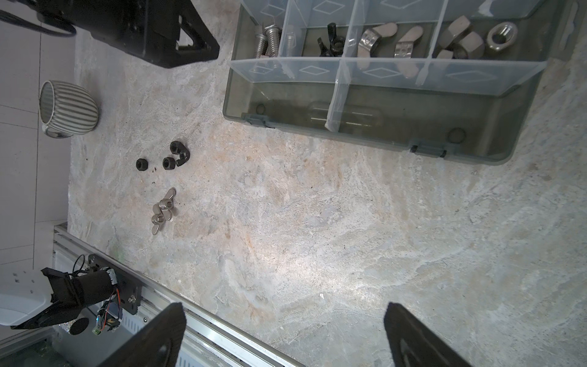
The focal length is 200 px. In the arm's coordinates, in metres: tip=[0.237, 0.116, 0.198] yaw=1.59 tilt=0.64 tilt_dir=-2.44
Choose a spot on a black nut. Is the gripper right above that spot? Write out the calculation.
Black nut: pixel (141, 162)
Spot straight below the gripper: (343, 241)
Offset right in the picture: about -0.392 m
Offset up in the picture: about 0.125 m
Picture right, in the arm's axes = (cos(yaw), sin(yaw)) = (cos(1.59), sin(1.59)) = (-0.019, 1.000)
Picture up, in the arm's axes = (-sin(yaw), cos(yaw)) = (-1.000, -0.019)
Move = offset right * picture right + offset up * picture up = -0.392 * (-0.019, 1.000) + 0.125 * (-1.000, -0.019) = (-0.118, -0.394) m
Target = tip + move = (0.237, 0.116) + (-0.118, -0.394) = (0.119, -0.278) m
Distance to move = sqrt((-0.118)^2 + (-0.394)^2) = 0.411 m
Lined up (within 0.02 m)? 0.411 >= 0.02, so no
